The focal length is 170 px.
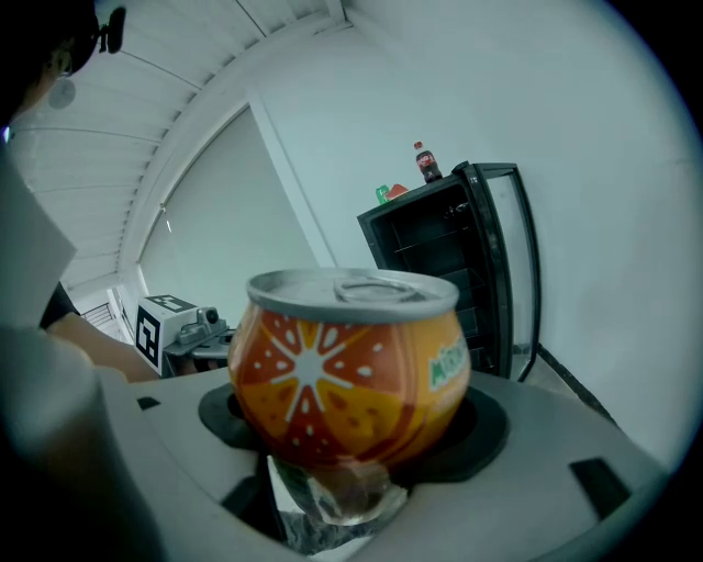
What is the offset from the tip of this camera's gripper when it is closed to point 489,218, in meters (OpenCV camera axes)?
(0.387, -0.223, 0.260)

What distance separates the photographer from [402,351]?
0.199 ft

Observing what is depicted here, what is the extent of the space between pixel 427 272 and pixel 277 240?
3.045ft

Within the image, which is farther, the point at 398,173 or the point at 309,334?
the point at 398,173

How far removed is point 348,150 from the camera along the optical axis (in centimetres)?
76.7

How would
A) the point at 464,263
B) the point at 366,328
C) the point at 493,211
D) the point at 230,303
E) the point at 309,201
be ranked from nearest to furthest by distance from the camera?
the point at 366,328 → the point at 493,211 → the point at 464,263 → the point at 309,201 → the point at 230,303

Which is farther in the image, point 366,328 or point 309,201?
point 309,201

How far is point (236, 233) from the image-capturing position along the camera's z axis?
107.4 cm

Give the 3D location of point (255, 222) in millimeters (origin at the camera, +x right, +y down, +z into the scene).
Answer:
(-663, -399, 1015)

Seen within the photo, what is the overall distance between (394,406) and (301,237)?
1026mm

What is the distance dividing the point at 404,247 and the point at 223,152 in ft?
5.09

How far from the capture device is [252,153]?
0.88 metres

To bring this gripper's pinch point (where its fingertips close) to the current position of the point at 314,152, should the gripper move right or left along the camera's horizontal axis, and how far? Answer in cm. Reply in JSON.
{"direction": "left", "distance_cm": 21.0}

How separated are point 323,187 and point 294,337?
1.00 m

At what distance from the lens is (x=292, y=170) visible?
88.4 centimetres

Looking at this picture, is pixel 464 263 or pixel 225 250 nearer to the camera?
pixel 464 263

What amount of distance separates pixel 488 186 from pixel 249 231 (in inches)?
51.14

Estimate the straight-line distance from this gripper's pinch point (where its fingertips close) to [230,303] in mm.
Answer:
1623

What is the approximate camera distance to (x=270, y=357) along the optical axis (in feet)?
0.20

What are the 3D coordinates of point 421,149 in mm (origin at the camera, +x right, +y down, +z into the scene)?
(240, -452, 463)

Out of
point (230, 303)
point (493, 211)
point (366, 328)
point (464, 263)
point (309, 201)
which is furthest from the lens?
point (230, 303)

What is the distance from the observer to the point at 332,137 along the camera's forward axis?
763mm

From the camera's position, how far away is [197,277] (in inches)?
52.26

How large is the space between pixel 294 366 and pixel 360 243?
2.940 ft

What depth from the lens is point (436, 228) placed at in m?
0.72

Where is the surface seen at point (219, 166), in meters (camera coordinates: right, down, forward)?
(-1.068, -0.919, 0.964)

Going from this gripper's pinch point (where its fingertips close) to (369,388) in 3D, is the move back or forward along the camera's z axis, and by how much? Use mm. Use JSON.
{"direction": "back", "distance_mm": 50}
